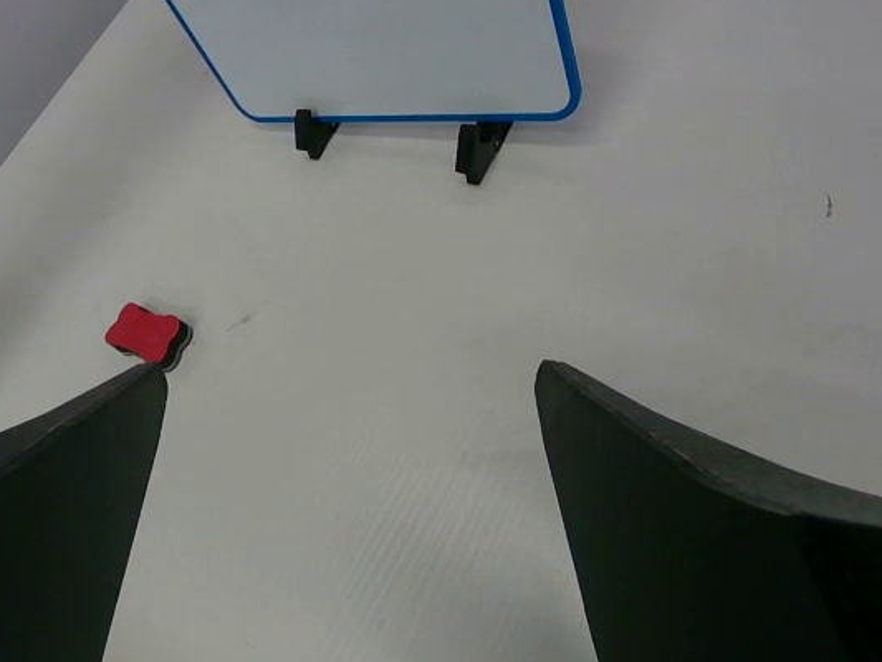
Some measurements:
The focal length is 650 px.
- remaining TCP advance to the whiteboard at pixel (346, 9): 32.3 cm
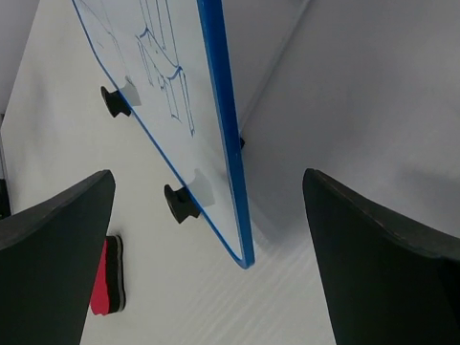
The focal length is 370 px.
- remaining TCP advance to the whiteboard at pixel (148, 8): 5.1 cm
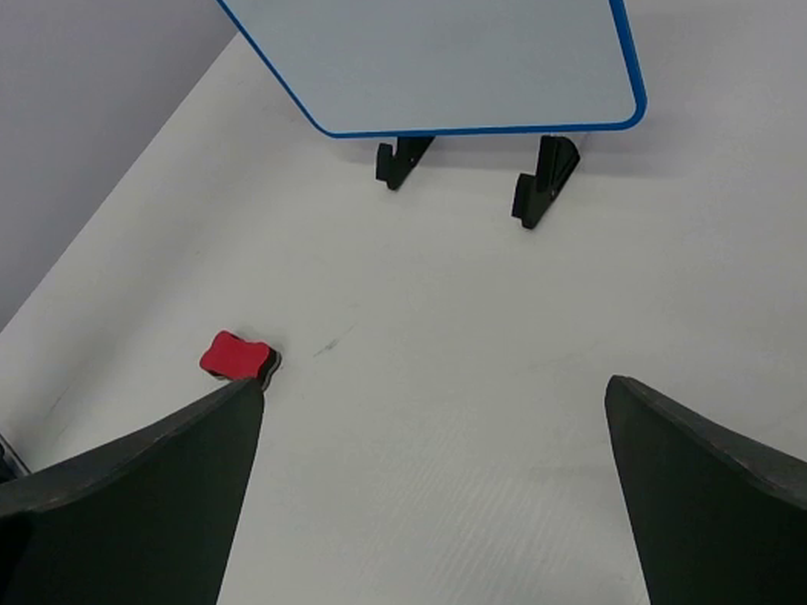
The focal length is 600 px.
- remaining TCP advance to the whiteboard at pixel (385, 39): 32.6 cm
